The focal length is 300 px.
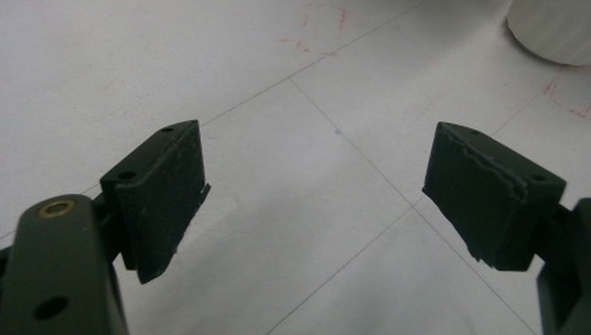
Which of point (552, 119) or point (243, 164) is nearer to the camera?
point (243, 164)

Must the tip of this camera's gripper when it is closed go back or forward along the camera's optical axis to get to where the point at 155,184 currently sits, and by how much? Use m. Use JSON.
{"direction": "back", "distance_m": 0.034}

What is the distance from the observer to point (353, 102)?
0.162m

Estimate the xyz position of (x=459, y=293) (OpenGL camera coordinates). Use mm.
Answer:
(66, -51, -122)

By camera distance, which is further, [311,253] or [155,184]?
[311,253]

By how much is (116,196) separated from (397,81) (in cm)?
15.3

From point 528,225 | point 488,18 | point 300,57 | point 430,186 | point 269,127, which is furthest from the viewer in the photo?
point 488,18

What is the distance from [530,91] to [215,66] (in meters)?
0.180

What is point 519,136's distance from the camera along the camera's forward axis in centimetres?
15.8

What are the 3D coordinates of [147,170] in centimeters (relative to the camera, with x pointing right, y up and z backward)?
(-3.5, -0.1, -7.1)

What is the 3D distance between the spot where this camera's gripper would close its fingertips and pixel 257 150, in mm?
45

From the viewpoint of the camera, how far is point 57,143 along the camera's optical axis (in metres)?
0.140

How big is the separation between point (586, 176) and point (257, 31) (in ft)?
0.626

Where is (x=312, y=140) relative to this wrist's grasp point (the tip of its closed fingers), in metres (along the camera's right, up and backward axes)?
(0.004, 0.009, -0.042)

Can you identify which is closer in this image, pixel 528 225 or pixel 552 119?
pixel 528 225

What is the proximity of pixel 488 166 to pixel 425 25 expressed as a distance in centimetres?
15.1

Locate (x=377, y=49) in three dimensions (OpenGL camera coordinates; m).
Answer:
(0.049, 0.071, -0.181)

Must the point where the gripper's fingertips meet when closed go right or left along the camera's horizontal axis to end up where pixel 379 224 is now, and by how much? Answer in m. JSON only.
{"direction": "right", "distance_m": 0.032}

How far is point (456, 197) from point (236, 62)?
0.133 metres

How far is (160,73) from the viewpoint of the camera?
0.534 feet

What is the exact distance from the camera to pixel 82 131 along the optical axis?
0.473 ft

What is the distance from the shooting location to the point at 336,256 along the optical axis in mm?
126

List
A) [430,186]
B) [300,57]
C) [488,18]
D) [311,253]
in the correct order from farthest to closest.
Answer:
[488,18] → [300,57] → [311,253] → [430,186]

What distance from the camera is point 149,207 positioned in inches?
2.80

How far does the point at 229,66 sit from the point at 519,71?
171mm

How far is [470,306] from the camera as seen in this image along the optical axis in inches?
4.73

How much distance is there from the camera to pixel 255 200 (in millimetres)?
134
